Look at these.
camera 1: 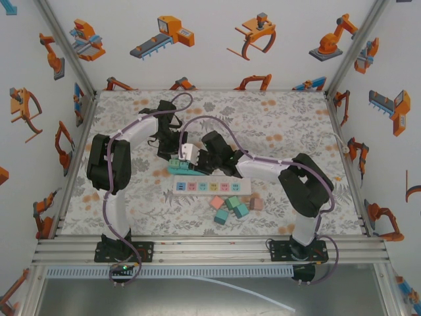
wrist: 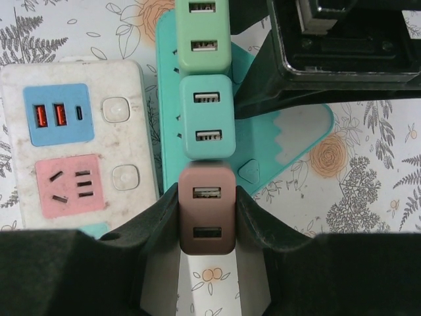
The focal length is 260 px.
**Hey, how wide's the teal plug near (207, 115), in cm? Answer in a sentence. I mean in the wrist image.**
The teal plug near (207, 115) is roughly 2.4 centimeters across.

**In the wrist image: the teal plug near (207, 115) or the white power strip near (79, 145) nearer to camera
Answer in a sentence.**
Of the white power strip near (79, 145) and the teal plug near (207, 115), the one nearer the lens is the teal plug.

